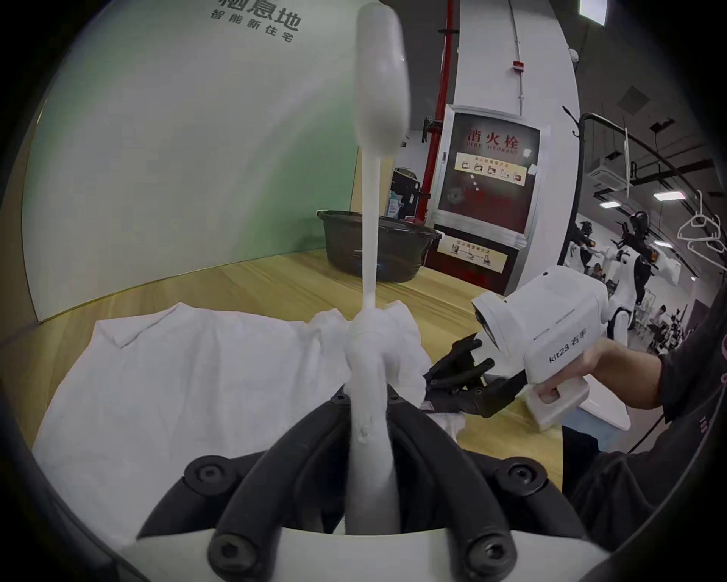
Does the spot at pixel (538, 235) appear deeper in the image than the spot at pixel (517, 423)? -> Yes.
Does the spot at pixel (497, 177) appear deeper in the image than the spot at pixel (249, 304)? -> Yes.
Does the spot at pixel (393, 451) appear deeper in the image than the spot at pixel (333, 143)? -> No.
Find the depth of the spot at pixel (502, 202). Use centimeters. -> 104.3
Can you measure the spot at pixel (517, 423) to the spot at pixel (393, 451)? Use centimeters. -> 24.5
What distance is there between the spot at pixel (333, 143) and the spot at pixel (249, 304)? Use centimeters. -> 64.9
